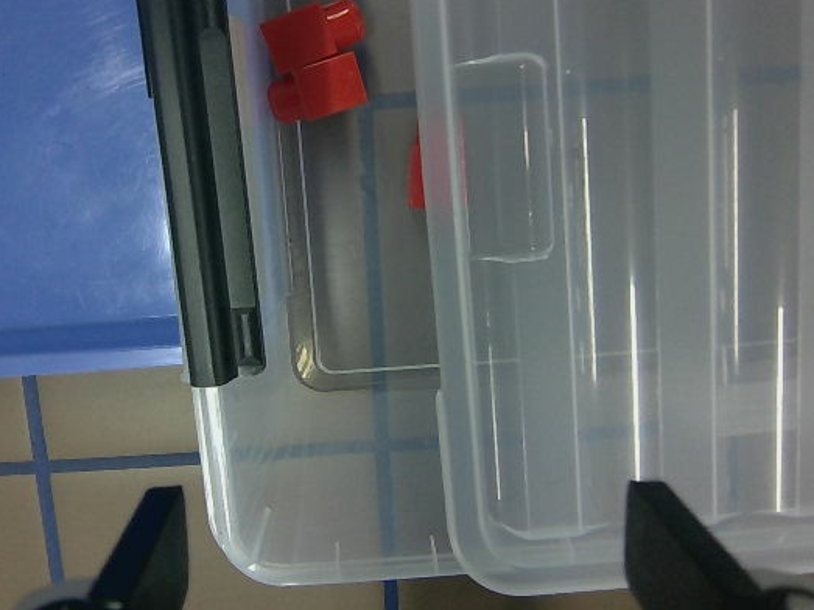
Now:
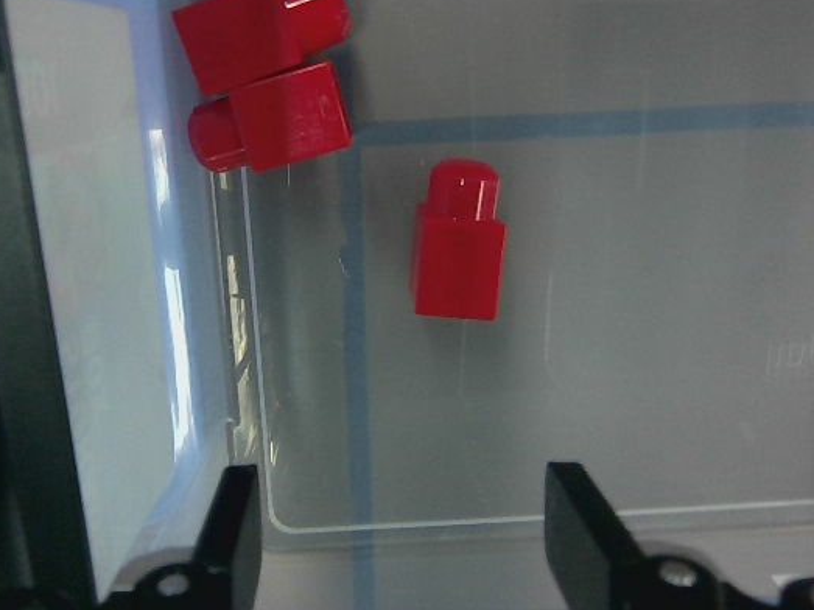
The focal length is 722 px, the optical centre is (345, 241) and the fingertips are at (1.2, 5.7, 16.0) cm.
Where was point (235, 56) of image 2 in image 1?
[297, 49]
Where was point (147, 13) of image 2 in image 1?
[248, 24]
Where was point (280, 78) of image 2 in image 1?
[325, 62]
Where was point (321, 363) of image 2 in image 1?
[349, 252]
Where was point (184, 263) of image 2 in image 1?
[264, 178]
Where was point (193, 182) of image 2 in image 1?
[268, 129]
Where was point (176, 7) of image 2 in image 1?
[261, 21]
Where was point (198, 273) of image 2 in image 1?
[272, 188]
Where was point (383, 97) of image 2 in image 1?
[386, 78]
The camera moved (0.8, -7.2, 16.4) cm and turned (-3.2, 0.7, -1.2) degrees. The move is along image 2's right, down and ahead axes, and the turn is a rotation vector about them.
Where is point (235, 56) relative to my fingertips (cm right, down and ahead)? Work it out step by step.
In image 1: (297, 49)
Lens distortion: small
Corrected for the turn = (297, 49) rotated by (3.2, -0.7, 1.2) degrees = (292, 4)
Parallax in x = 292 - 235 = 57 px
Pixels from centre = 292 - 345 = -53 px
Depth = (focal length * move right - pixels from centre * move ahead) / parallax = (722 * 0.8 - (-53) * 16.4) / 57 = (577.6 - (-869.2)) / 57 = 1446.8 / 57 = 25.4 cm
Right of the camera = (x - centre x) * depth / focal length = (235 - 345) * 25.4 / 722 = -3.9 cm
Down from the camera = (y - centre y) * depth / focal length = (56 - 241) * 25.4 / 722 = -6.5 cm
Offset = (right, down, depth) - fingertips = (-3.9, -6.5, 25.4) - (1.2, 5.7, 16.0) = (-5.1, -12.2, 9.4) cm
Between the fingers? no
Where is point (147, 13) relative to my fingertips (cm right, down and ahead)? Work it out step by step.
In image 1: (248, 24)
Lens distortion: small
Corrected for the turn = (248, 24) rotated by (3.2, -0.7, 1.2) degrees = (242, -23)
Parallax in x = 242 - 147 = 95 px
Pixels from centre = 242 - 345 = -103 px
Depth = (focal length * move right - pixels from centre * move ahead) / parallax = (722 * 0.8 - (-103) * 16.4) / 95 = (577.6 - (-1689.2)) / 95 = 2266.8 / 95 = 23.9 cm
Right of the camera = (x - centre x) * depth / focal length = (147 - 345) * 23.9 / 722 = -6.6 cm
Down from the camera = (y - centre y) * depth / focal length = (13 - 241) * 23.9 / 722 = -7.5 cm
Offset = (right, down, depth) - fingertips = (-6.6, -7.5, 23.9) - (1.2, 5.7, 16.0) = (-7.8, -13.2, 7.9) cm
Between the fingers? no
